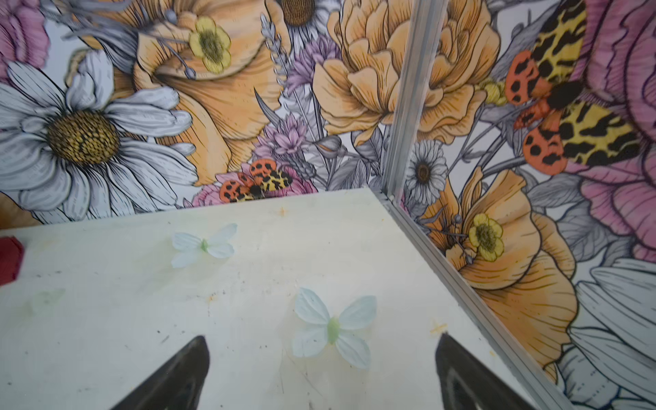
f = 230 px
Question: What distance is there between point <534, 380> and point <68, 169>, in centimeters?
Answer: 74.5

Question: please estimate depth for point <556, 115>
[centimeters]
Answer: 24.0

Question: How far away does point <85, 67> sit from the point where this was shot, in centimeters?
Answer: 33.0

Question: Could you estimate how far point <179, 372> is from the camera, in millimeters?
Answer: 74

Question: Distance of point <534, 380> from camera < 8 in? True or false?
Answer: False

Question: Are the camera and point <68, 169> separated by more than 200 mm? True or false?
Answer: True

